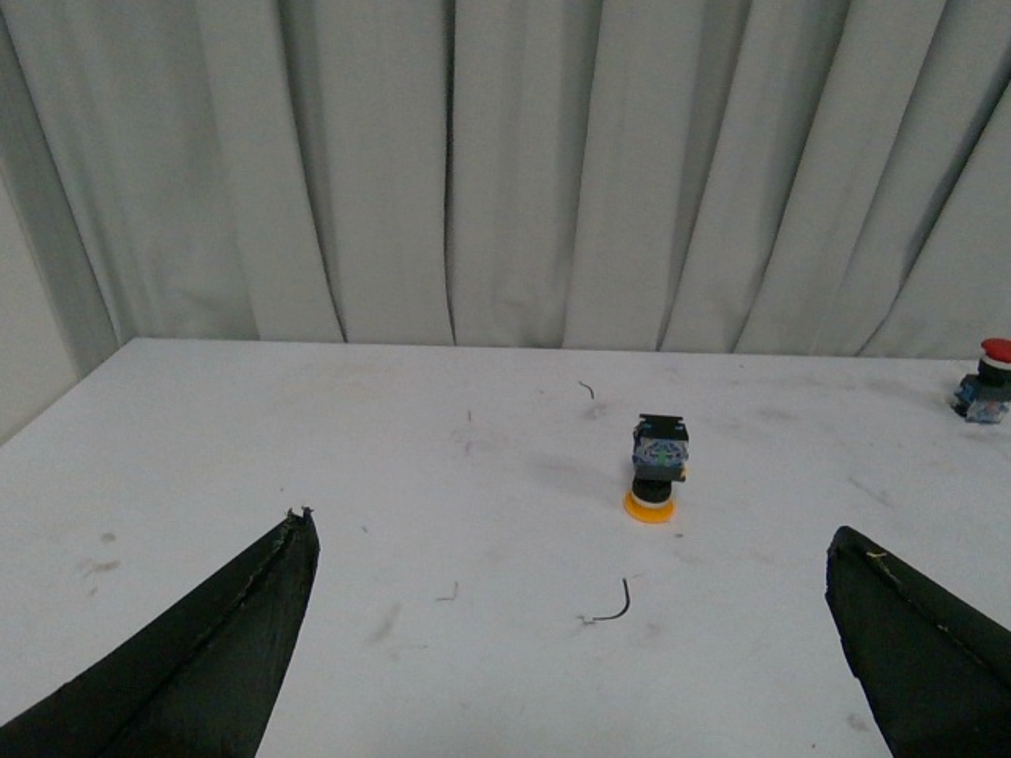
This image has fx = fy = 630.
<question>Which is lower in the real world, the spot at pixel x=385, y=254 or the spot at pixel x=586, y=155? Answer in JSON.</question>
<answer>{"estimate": "spot at pixel x=385, y=254"}</answer>
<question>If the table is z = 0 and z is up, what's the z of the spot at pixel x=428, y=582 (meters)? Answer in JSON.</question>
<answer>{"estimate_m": 0.000}</answer>
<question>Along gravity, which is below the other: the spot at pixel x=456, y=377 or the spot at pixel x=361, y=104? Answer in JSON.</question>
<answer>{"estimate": "spot at pixel x=456, y=377"}</answer>
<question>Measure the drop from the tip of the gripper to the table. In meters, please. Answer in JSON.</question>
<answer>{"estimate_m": 0.260}</answer>
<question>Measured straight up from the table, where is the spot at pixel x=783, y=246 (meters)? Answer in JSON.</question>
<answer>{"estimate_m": 0.137}</answer>
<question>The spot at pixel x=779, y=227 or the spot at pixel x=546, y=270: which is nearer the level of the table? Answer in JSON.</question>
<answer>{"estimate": "spot at pixel x=546, y=270"}</answer>
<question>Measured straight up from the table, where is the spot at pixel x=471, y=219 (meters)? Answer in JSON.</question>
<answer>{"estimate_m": 0.154}</answer>
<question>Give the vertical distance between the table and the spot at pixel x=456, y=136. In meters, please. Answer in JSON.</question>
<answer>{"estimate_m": 0.232}</answer>
